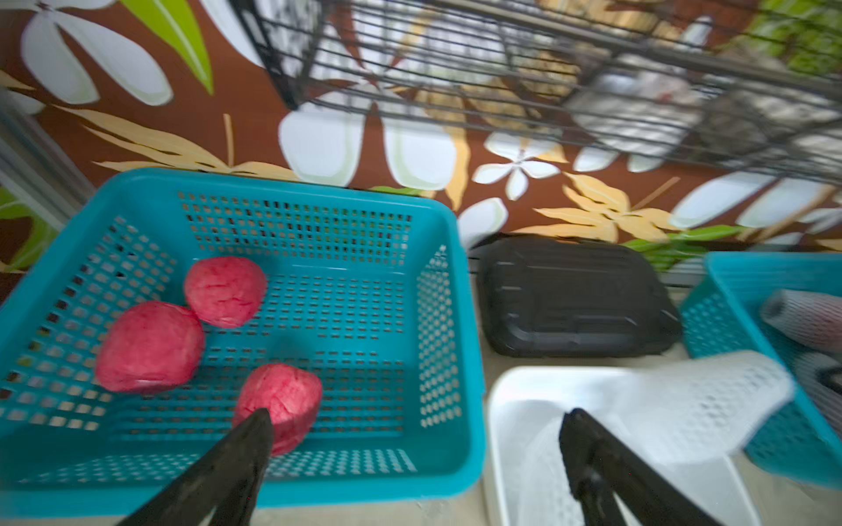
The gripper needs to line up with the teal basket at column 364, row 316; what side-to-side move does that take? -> Roughly 2.6 inches left for the teal basket at column 364, row 316.
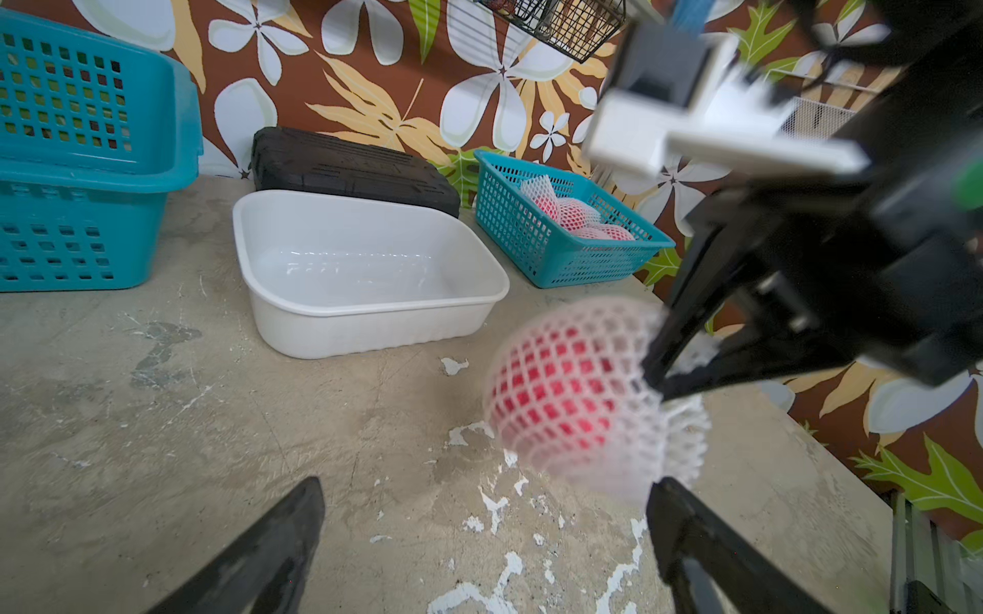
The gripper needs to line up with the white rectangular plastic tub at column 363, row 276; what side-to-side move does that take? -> Roughly 5.5 inches left for the white rectangular plastic tub at column 363, row 276.
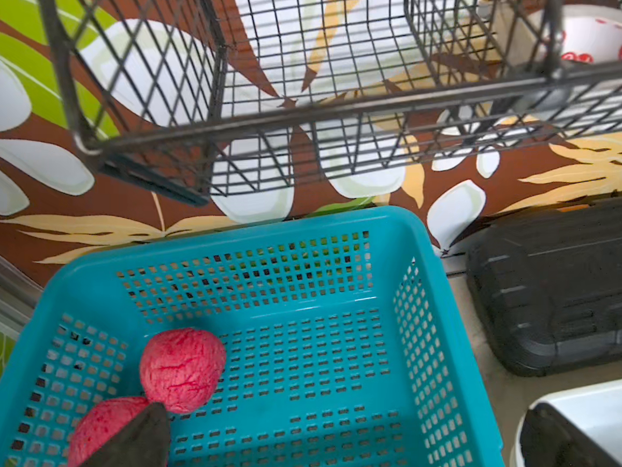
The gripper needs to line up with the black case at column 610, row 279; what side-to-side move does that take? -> Roughly 9.4 inches right for the black case at column 610, row 279.
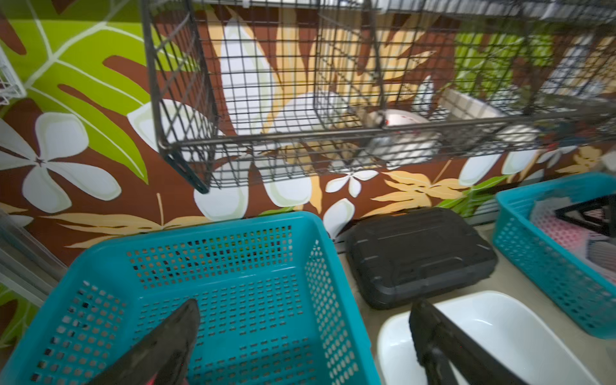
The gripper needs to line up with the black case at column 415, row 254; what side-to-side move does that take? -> Roughly 7.3 inches right for the black case at column 415, row 254.
